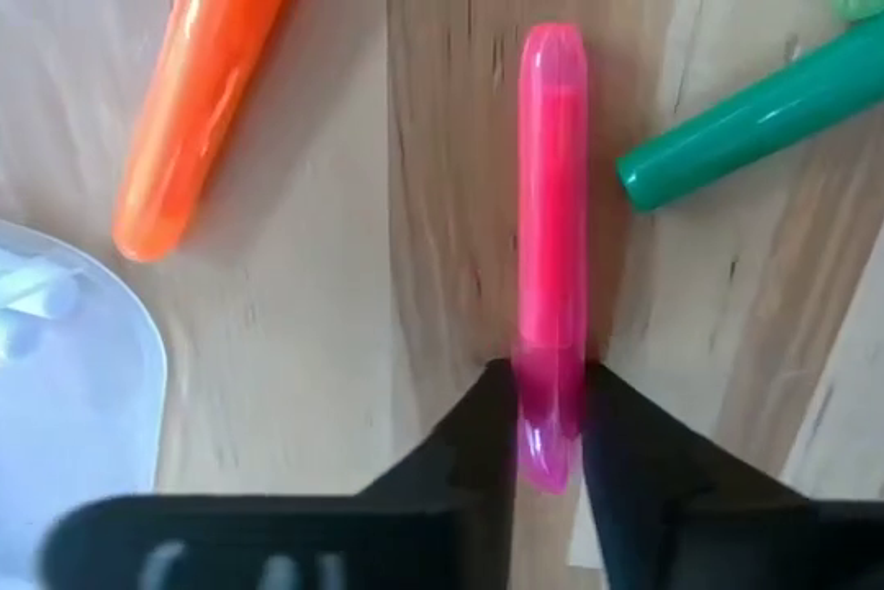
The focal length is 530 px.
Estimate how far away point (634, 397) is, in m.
0.09
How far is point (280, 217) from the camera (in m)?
0.09
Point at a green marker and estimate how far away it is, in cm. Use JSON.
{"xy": [784, 100], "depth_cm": 7.5}
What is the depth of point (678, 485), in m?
0.06
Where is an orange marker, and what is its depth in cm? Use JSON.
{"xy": [189, 122], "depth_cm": 8.4}
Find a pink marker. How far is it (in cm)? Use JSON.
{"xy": [552, 213], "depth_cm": 8.3}
